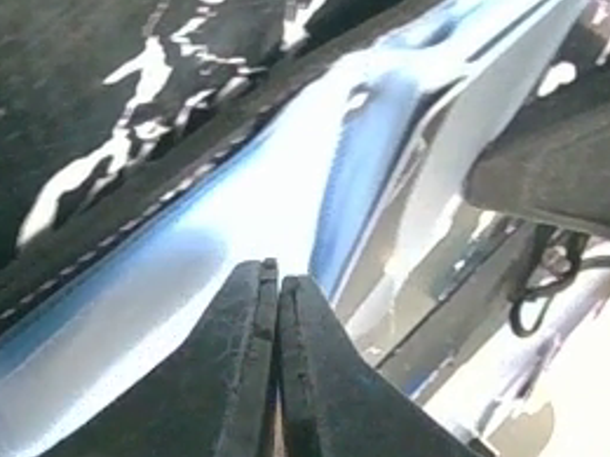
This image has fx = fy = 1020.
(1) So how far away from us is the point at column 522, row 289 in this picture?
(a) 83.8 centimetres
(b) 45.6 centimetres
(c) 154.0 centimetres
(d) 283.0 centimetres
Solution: b
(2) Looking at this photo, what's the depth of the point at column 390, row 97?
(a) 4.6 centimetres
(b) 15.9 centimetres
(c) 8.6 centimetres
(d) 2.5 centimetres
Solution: b
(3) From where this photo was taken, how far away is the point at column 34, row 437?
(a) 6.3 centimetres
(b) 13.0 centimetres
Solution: b
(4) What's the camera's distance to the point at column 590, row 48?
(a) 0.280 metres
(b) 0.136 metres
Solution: a
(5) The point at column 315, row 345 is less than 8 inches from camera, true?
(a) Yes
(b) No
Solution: a
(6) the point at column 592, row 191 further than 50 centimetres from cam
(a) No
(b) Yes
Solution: a
